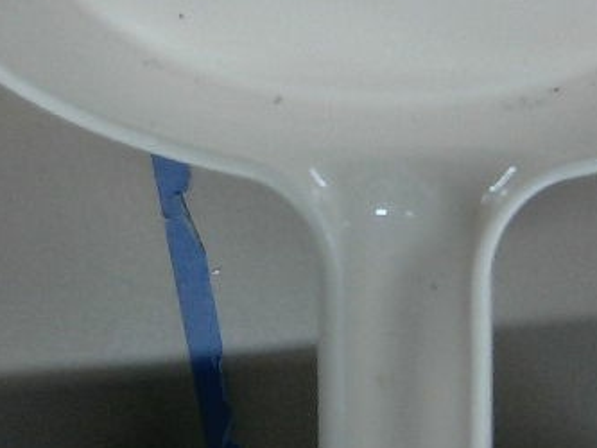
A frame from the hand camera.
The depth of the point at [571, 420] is 0.24 m.
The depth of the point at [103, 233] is 0.23 m.
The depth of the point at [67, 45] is 0.19 m.
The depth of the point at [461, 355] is 0.15 m.
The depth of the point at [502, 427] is 0.24 m.
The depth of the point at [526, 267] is 0.23 m.
